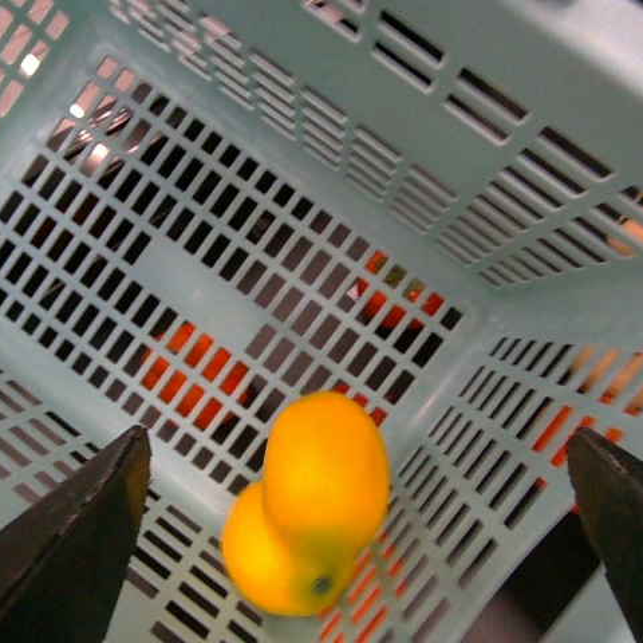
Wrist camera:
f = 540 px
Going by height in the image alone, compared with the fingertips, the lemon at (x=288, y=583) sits lower.
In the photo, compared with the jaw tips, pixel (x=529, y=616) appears lower.
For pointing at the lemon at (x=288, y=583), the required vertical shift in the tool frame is down.
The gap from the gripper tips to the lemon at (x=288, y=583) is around 17.6 cm.
